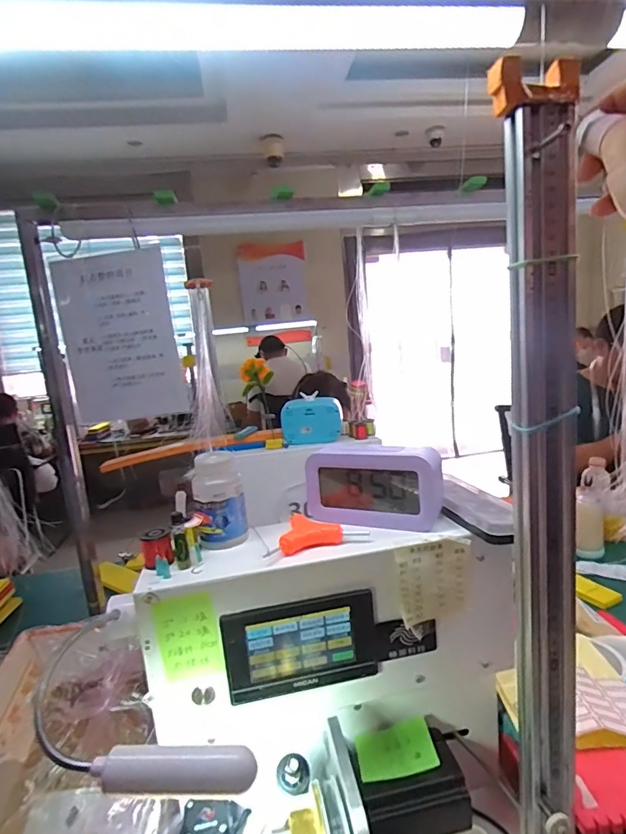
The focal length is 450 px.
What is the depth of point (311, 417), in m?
0.86
